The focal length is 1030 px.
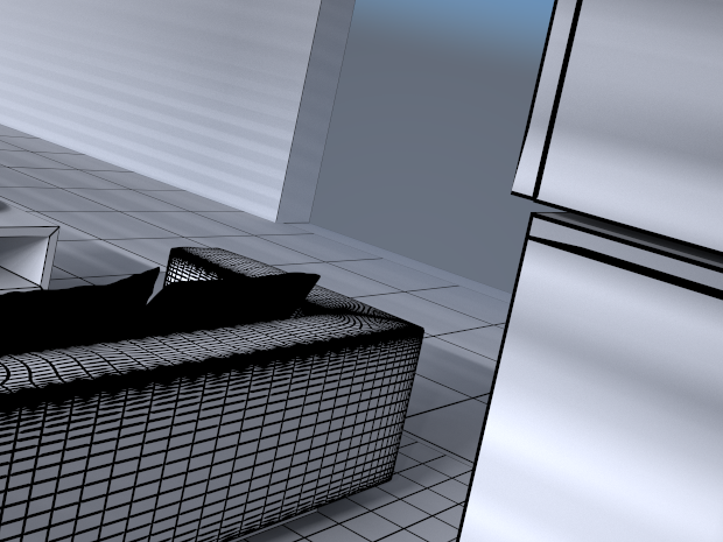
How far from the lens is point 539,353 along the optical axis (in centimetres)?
89

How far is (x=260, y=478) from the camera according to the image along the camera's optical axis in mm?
2609

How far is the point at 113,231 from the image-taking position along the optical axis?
5.91 m

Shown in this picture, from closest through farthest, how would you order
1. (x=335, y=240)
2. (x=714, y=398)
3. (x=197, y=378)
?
1. (x=714, y=398)
2. (x=197, y=378)
3. (x=335, y=240)

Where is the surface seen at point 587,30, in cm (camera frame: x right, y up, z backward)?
(19, 20, -84)

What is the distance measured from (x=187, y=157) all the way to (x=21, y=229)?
152 inches

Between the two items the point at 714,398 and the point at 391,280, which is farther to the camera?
the point at 391,280

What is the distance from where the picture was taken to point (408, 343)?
9.77 feet

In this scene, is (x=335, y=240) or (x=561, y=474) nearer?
(x=561, y=474)

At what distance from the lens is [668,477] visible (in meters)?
0.83

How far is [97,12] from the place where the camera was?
827 centimetres

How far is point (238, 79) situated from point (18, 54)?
265 centimetres

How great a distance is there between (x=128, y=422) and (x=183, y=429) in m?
0.17

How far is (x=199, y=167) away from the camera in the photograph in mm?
7634

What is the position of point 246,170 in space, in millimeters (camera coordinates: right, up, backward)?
(-821, 720, -7357)

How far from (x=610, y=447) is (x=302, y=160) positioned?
21.2ft

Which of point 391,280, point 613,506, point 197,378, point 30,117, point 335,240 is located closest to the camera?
point 613,506

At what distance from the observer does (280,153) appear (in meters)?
7.16

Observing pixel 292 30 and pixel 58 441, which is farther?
pixel 292 30

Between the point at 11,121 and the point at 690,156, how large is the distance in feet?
29.3

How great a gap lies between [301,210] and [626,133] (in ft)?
21.7

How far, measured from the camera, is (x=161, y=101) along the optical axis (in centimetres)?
786

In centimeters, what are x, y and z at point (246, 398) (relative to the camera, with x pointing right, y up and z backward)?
(-27, -29, -247)
